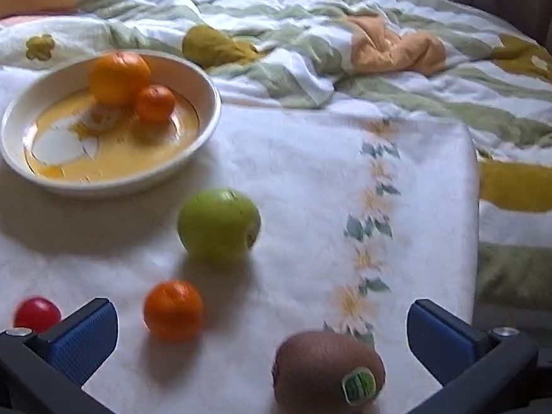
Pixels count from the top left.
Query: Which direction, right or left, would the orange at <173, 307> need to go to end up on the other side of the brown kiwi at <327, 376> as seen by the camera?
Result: right
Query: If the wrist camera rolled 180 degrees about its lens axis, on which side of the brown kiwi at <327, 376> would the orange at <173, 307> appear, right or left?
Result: right
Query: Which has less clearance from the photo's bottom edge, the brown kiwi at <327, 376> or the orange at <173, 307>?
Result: the brown kiwi
